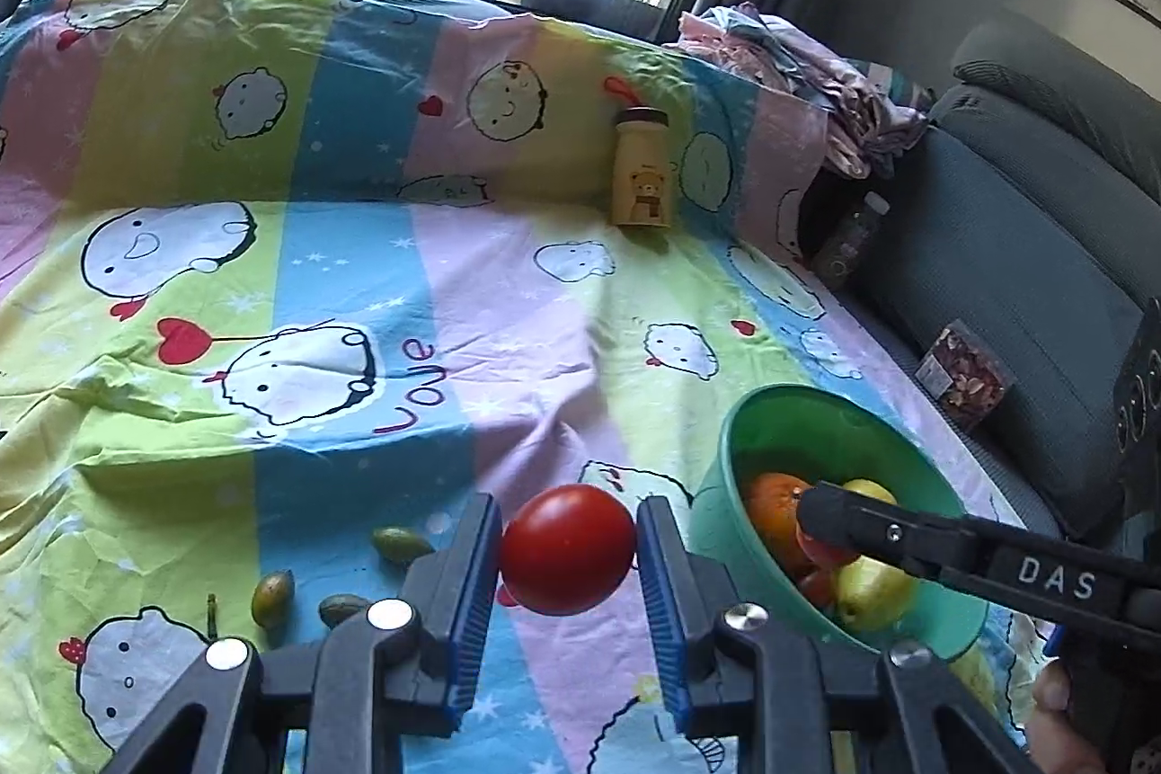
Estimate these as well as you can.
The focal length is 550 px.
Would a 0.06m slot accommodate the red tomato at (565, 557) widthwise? yep
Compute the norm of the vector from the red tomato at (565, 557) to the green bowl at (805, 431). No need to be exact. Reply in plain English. 0.30m
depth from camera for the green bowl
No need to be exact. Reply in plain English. Roughly 0.37m from the viewpoint.
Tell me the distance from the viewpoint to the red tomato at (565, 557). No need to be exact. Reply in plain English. Its depth is about 0.11m.
